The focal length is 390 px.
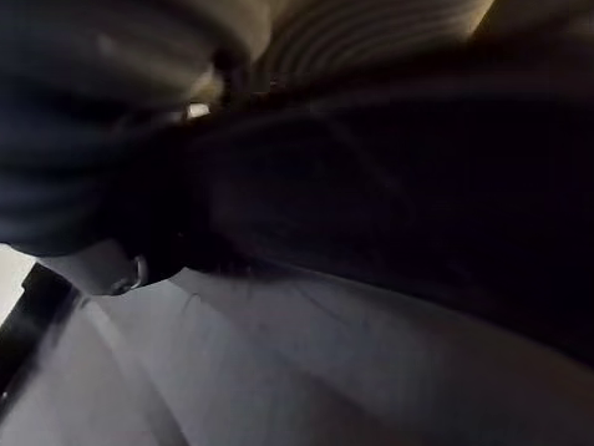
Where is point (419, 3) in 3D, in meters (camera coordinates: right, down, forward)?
(0.024, -0.042, 0.083)

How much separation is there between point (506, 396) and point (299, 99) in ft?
0.272

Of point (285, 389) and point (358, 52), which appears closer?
point (358, 52)

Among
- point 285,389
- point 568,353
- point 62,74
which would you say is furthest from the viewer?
point 285,389

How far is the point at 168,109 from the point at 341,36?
0.123 ft

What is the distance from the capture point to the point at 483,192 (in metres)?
0.090

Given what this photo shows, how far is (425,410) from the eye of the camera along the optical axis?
94 millimetres

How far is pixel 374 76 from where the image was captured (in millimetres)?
94

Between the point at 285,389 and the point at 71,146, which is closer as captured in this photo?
the point at 71,146

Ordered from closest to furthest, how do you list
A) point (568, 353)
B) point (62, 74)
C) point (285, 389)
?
point (62, 74) → point (568, 353) → point (285, 389)

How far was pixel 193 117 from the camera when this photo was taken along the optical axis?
9.6 centimetres

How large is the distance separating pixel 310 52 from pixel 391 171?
0.108ft

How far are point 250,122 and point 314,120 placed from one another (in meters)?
0.015

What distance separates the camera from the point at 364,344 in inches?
4.29

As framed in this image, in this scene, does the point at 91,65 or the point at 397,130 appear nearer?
the point at 91,65

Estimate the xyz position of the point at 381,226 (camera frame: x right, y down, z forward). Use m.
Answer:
(0.022, 0.001, 0.101)

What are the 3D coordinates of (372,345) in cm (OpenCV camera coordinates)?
(2.1, 3.4, 10.7)

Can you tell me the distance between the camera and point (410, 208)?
9.7cm

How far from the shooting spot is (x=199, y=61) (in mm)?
71

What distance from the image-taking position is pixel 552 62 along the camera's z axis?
3.39 inches

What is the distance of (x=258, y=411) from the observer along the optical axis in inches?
4.84

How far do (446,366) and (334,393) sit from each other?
34 mm

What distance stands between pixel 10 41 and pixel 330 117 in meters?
0.063
